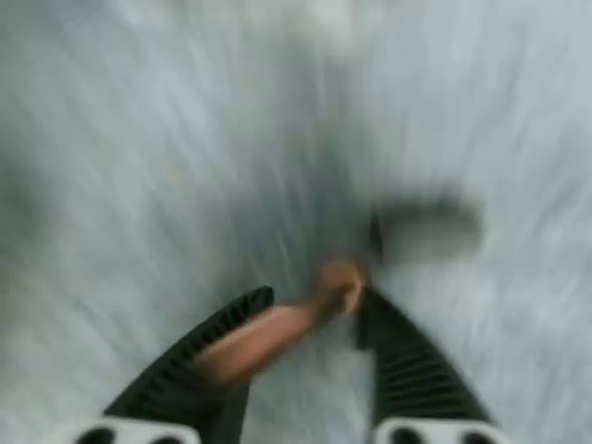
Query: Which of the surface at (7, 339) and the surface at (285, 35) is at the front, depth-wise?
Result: The surface at (7, 339).
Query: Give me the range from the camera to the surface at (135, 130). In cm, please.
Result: 15.1 centimetres.
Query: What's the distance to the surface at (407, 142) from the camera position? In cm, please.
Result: 15.0 centimetres.
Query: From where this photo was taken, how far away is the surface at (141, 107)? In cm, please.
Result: 15.3 centimetres.
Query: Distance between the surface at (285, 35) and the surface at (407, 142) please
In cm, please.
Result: 6.2 centimetres.
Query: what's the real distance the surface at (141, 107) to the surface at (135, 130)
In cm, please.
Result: 0.9 centimetres.
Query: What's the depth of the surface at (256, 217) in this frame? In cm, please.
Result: 14.4 centimetres.
